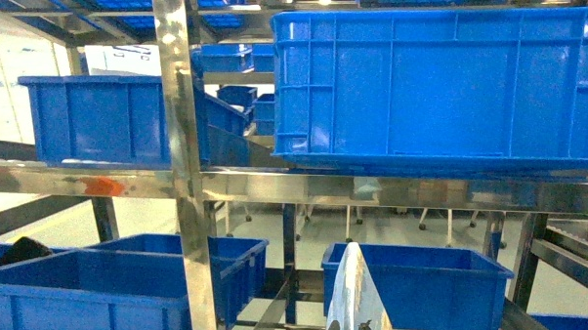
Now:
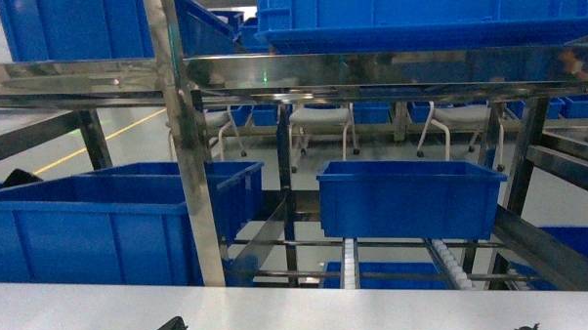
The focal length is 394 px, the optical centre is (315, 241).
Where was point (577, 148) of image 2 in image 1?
[582, 247]
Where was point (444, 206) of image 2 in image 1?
[450, 300]
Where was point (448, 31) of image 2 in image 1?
[460, 162]
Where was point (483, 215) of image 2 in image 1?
[489, 312]
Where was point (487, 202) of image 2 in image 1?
[494, 299]
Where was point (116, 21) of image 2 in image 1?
[139, 116]
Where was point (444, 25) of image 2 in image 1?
[457, 158]
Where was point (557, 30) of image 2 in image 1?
[565, 166]
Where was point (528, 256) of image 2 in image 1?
out of view
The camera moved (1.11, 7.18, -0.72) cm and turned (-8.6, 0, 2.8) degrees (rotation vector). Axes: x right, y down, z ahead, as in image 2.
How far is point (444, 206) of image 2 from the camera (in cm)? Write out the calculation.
Same point in image 1: (450, 300)
Lens distortion: small
Without the rotation = (450, 300) rotated by (8.6, 0, -2.8) degrees = (450, 234)
Parallax in y = 234 - 206 = 28 px
Pixels from centre = 234 - 241 = -7 px
Depth = (focal length * move down - pixels from centre * move ahead) / parallax = (394 * 7.18 - (-7) * (-0.72)) / 28 = (2828.92 - 5.04) / 28 = 2823.88 / 28 = 100.9 cm
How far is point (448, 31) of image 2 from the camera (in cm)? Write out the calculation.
Same point in image 1: (460, 162)
Lens distortion: small
Without the rotation = (460, 162) rotated by (8.6, 0, -2.8) degrees = (461, 91)
Parallax in y = 91 - 31 = 60 px
Pixels from centre = 91 - 241 = -150 px
Depth = (focal length * move down - pixels from centre * move ahead) / parallax = (394 * 7.18 - (-150) * (-0.72)) / 60 = (2828.92 - 108) / 60 = 2720.92 / 60 = 45.3 cm
